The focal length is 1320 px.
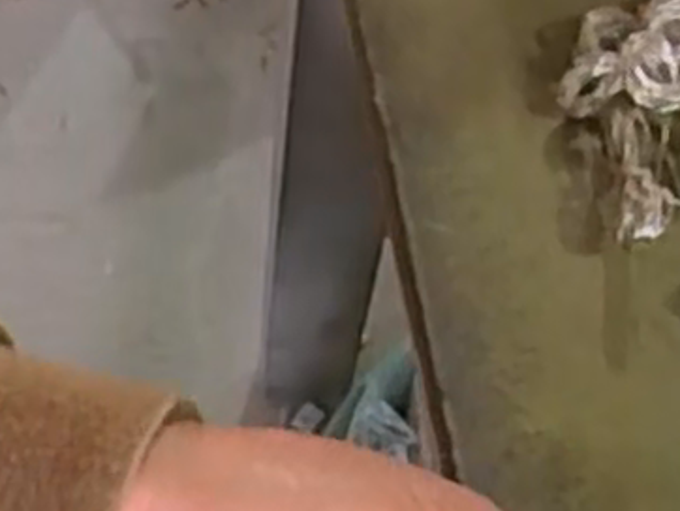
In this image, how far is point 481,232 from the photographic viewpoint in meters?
0.392

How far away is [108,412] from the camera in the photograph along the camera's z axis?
232mm

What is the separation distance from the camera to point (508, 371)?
1.207 ft

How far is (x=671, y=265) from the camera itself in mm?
386

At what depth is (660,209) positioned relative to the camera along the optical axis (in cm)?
37.5

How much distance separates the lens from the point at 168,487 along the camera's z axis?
0.228 meters

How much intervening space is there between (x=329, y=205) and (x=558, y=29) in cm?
36.6

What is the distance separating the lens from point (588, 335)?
376 mm

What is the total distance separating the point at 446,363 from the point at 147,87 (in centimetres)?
95.3

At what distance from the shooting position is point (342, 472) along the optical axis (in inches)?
9.36

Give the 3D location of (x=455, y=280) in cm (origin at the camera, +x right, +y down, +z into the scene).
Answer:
(3.4, 0.8, 38.5)

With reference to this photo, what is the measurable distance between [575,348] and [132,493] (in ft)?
0.594

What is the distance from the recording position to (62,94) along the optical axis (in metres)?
1.280

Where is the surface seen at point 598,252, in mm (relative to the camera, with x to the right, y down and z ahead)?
(76, -1, 390)

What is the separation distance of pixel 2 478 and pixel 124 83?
108.7cm

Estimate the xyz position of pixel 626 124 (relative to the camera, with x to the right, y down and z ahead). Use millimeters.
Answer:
(86, -39, 399)

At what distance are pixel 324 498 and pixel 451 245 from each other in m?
0.167
